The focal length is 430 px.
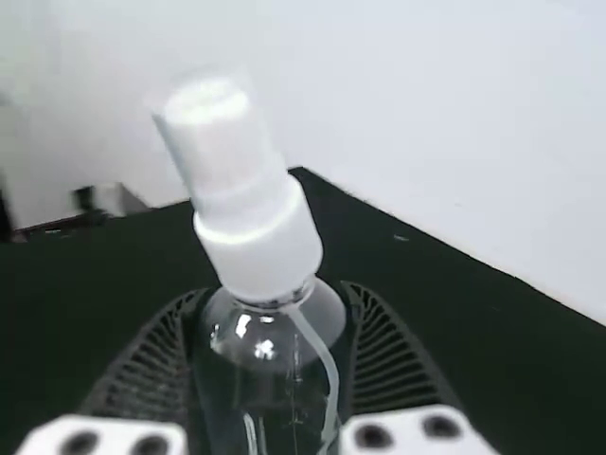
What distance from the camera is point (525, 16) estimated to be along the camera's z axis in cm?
30.9

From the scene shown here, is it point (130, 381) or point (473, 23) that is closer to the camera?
point (130, 381)

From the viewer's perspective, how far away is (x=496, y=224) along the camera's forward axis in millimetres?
386

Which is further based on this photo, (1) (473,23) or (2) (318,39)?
(2) (318,39)

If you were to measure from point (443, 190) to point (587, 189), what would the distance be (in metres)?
0.11

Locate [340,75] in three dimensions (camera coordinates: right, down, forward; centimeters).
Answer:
(4.5, -15.3, 44.1)

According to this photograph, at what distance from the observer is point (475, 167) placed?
0.38m

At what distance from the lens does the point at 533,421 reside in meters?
0.25

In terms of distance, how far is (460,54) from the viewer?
34.9cm

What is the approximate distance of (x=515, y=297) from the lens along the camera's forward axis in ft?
1.14

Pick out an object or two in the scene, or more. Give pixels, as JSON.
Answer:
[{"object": "capped bottle", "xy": [257, 257]}]

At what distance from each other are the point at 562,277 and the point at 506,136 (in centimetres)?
12.9

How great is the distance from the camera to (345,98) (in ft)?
1.47

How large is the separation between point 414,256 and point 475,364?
115mm

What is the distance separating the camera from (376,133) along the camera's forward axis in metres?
0.44

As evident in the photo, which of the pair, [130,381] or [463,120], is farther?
[463,120]

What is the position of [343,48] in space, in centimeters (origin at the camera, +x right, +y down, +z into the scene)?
(4.6, -17.2, 42.3)

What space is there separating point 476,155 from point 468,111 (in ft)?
0.13
